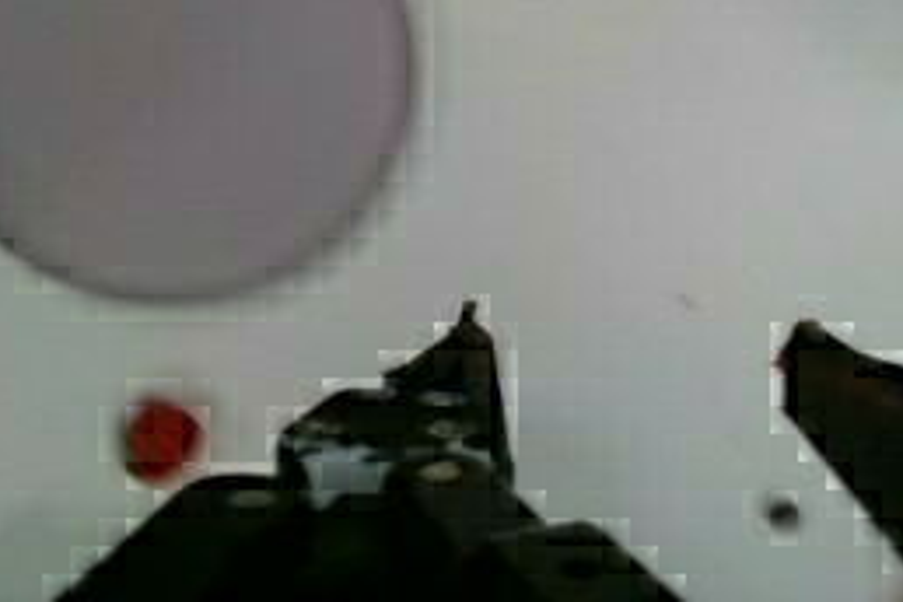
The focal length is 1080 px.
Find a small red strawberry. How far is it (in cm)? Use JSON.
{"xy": [159, 435], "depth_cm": 55.7}
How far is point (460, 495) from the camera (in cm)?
10.5
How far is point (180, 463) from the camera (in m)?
0.56
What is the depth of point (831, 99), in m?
0.57
